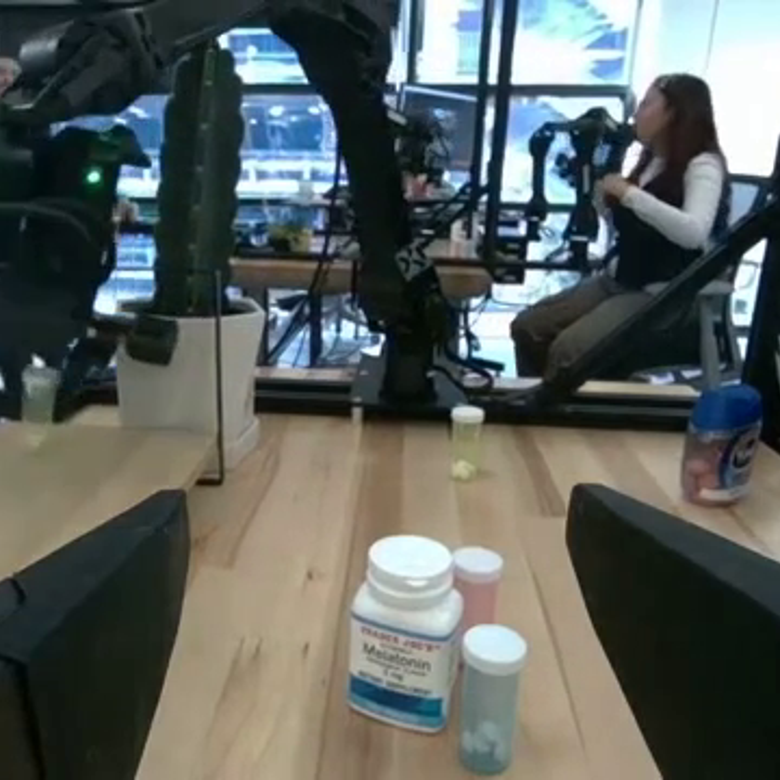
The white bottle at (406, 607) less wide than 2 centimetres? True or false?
false
